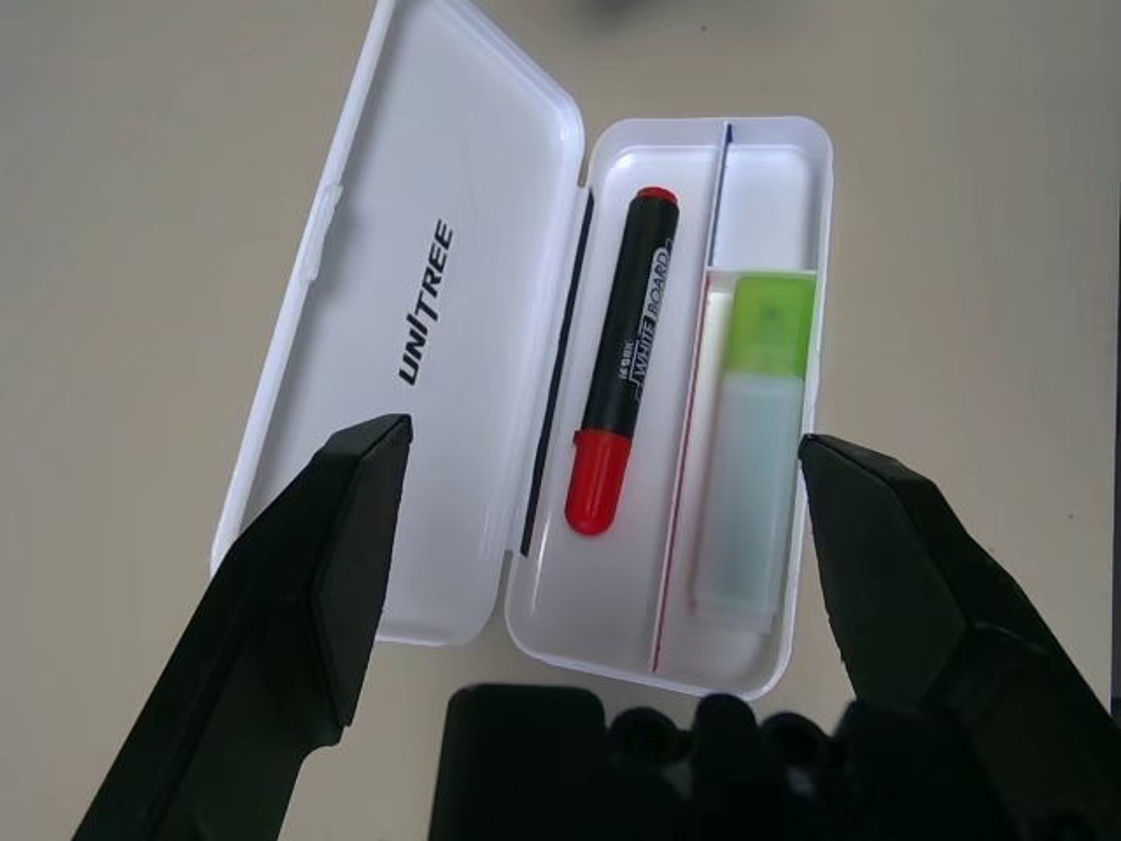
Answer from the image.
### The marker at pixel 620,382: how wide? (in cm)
About 1.7 cm.

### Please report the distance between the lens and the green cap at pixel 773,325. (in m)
Somewhere near 0.226 m.

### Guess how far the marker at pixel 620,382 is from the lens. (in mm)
230 mm or so.

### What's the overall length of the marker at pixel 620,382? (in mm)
Somewhere around 126 mm.

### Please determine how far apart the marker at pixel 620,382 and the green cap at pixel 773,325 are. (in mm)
About 53 mm apart.

